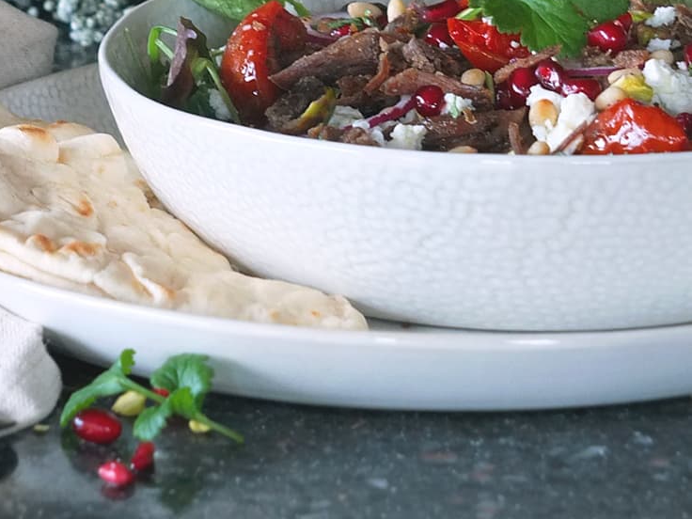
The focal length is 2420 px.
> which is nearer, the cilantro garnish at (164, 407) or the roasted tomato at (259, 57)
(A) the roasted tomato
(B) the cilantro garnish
(B)
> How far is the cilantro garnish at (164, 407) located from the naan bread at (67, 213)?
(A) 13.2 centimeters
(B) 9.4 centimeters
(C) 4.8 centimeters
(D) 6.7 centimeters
(B)
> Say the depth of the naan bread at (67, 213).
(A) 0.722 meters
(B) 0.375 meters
(A)
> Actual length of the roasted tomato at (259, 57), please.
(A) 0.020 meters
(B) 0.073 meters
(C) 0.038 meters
(C)
